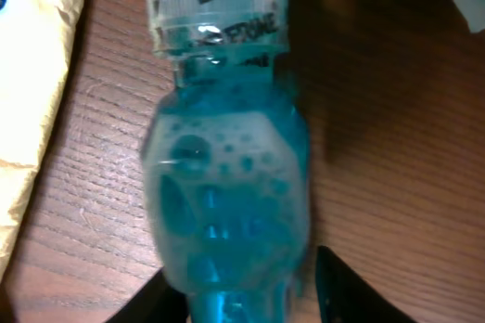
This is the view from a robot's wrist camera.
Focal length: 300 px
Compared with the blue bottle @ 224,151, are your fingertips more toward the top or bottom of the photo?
bottom
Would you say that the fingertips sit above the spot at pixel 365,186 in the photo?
no
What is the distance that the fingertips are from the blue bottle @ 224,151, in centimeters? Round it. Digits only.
5
